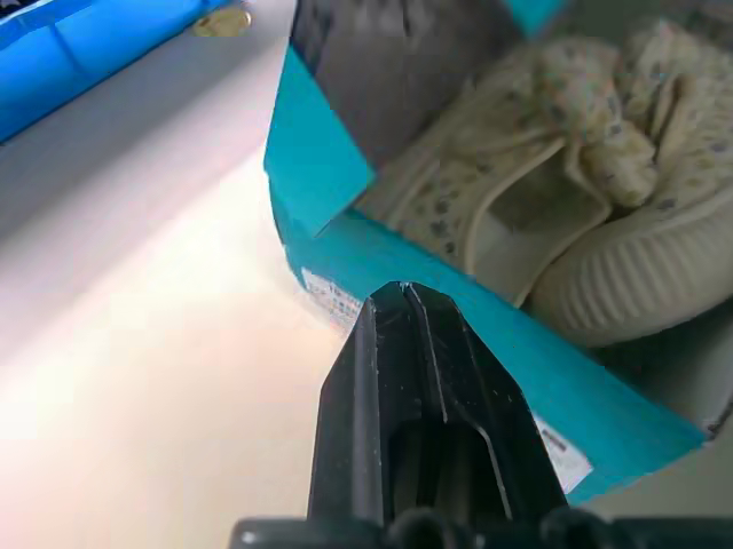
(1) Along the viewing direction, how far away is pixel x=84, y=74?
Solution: around 29.1 centimetres
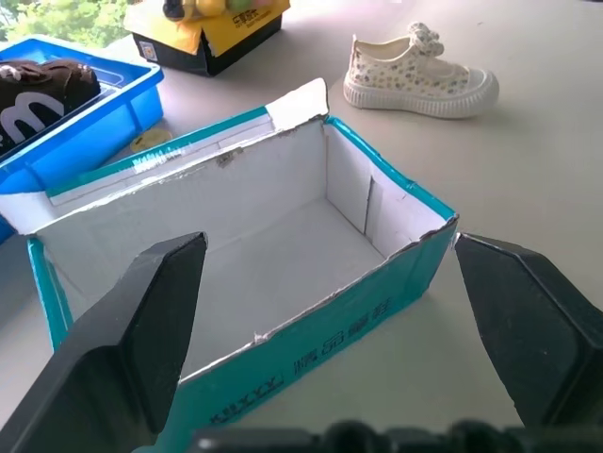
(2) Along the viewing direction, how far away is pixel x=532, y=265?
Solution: around 7.5 centimetres
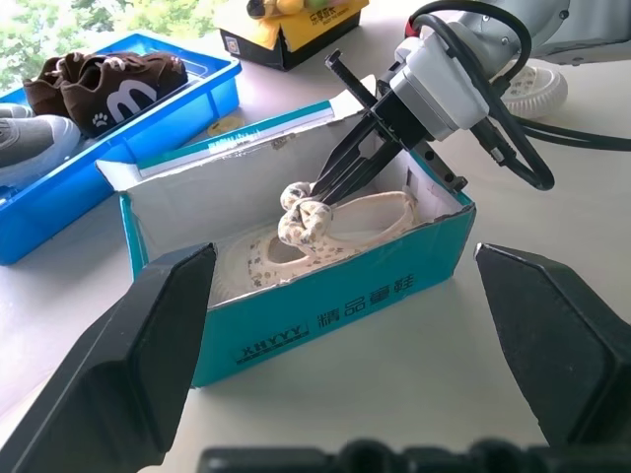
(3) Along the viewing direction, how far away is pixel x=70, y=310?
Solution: around 33.5 centimetres
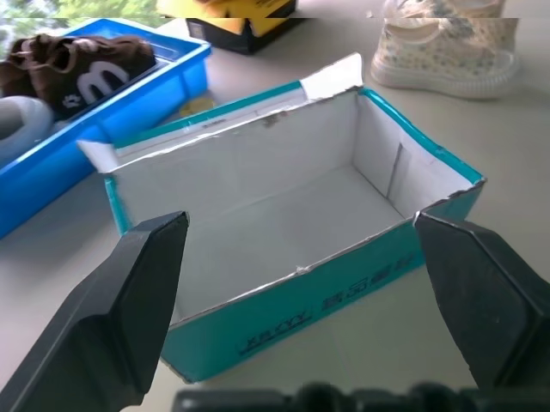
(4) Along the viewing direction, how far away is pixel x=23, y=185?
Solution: around 30.8 centimetres
